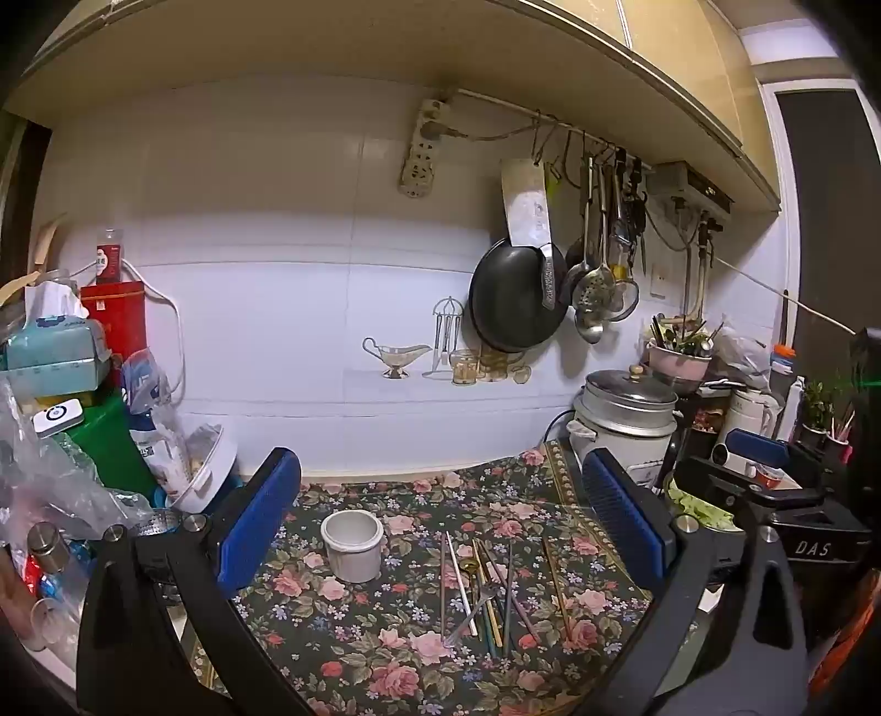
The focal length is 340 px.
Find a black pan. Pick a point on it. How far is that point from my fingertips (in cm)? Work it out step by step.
Where the fingertips would meet: pixel (440, 443), depth ~ 13.1 cm
Black pan: pixel (509, 316), depth ~ 62.2 cm
Forward = object depth - fingertip depth = 62.2 - 13.1 = 49.1 cm
Right of the fingertips ~ 12.8 cm
Down from the fingertips ~ -10.6 cm
Distance = sqrt(forward**2 + right**2 + down**2) = sqrt(49.1**2 + 12.8**2 + (-10.6)**2) = 51.8 cm
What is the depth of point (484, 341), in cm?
66.8
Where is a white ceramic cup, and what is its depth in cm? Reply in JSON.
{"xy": [350, 533], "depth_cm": 46.5}
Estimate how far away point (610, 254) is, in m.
0.683
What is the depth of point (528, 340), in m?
0.665
